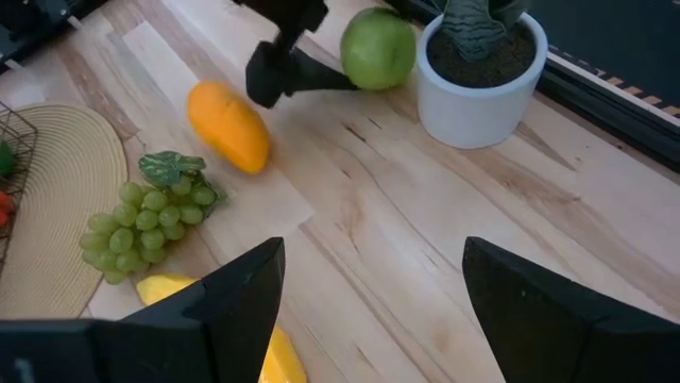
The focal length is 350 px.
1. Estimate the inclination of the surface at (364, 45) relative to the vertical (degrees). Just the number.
48
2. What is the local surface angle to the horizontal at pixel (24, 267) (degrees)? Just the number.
1
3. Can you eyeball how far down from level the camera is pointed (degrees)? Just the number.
62
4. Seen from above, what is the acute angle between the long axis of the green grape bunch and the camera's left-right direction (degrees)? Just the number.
53
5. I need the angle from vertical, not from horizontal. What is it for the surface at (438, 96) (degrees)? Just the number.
2
